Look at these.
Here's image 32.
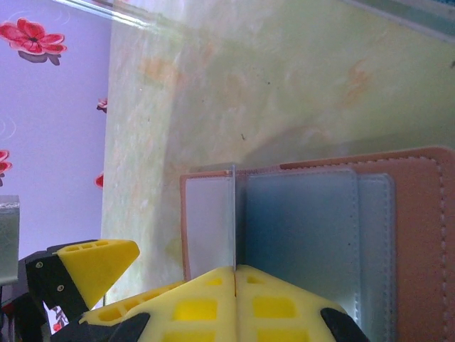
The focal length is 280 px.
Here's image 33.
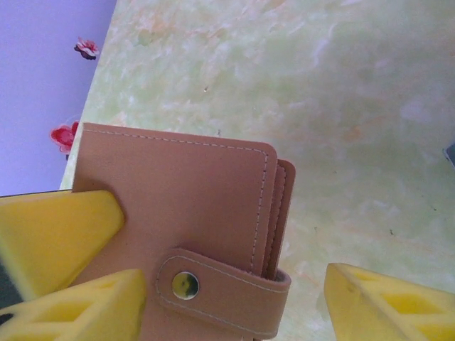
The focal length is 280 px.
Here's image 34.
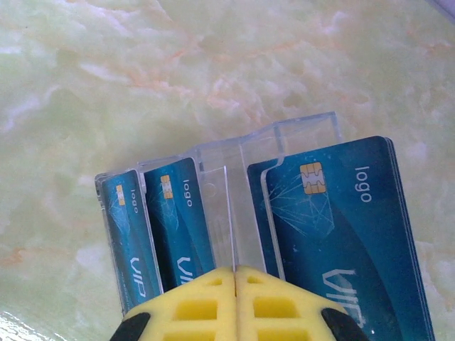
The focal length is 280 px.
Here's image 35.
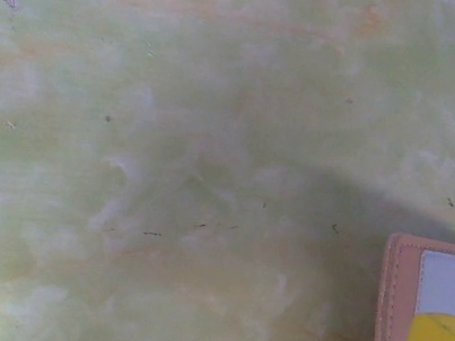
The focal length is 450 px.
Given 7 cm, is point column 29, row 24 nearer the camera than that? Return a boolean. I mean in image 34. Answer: false
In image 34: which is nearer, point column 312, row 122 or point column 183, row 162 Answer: point column 183, row 162
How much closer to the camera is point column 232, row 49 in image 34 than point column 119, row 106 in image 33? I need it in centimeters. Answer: 21.9 cm
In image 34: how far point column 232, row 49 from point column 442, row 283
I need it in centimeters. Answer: 24.2 cm
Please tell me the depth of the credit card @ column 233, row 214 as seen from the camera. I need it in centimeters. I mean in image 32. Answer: 13.0 cm
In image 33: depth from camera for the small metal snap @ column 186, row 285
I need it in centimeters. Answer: 9.7 cm
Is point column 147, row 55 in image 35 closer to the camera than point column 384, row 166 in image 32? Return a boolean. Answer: false
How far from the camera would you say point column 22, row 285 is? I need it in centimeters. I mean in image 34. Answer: 15.9 cm
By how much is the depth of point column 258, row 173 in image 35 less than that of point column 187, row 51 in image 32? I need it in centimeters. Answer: 6.1 cm
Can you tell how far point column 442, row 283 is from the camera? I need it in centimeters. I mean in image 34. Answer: 21.7 cm
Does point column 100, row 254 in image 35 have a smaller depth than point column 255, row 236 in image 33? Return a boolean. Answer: false
